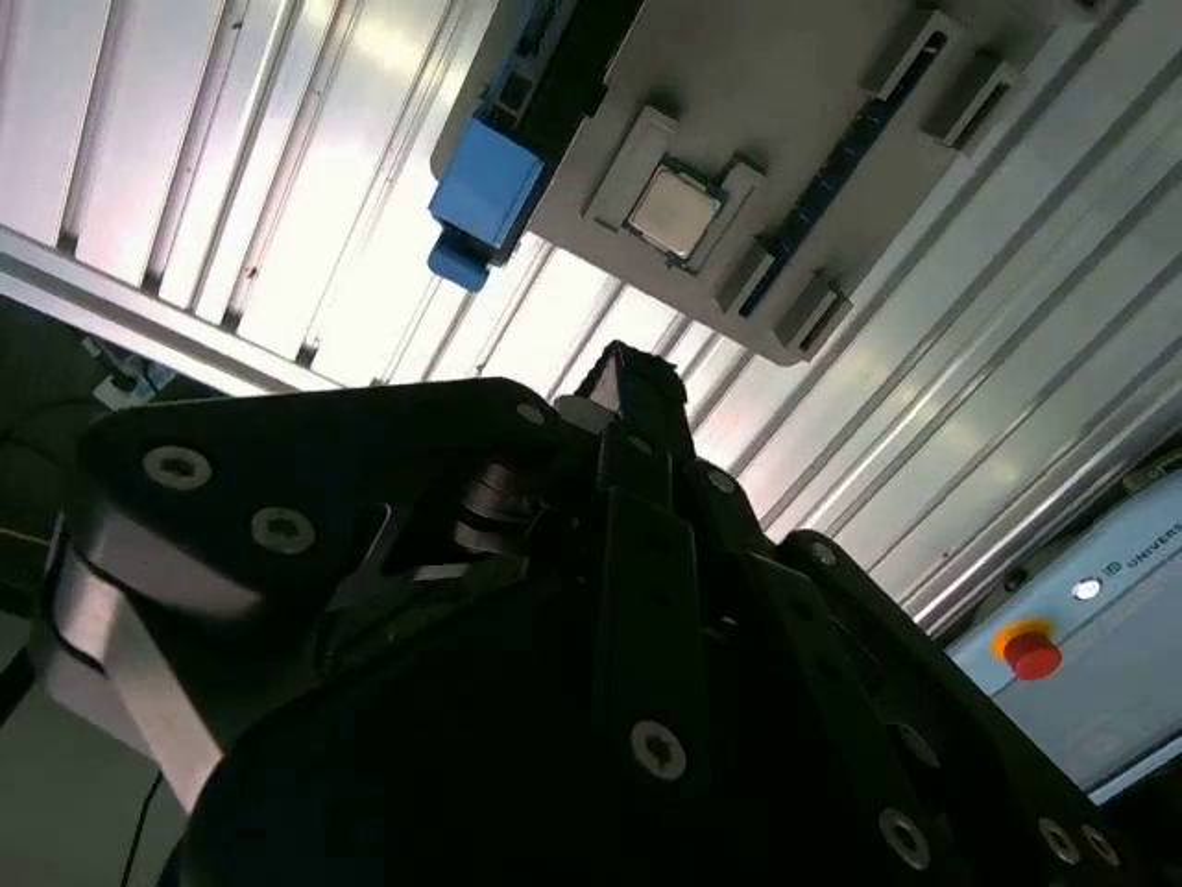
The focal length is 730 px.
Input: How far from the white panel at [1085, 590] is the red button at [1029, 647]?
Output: 0.046 m
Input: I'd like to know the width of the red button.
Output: 0.032 m
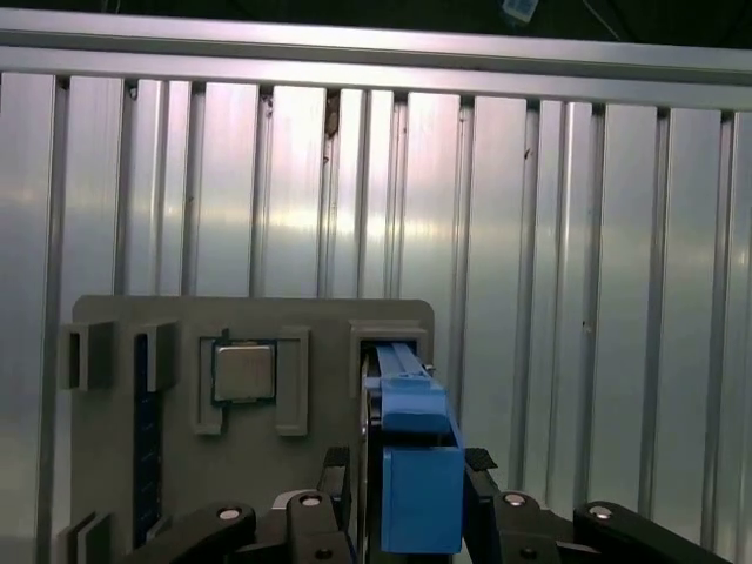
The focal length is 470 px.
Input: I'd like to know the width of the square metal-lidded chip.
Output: 0.032 m
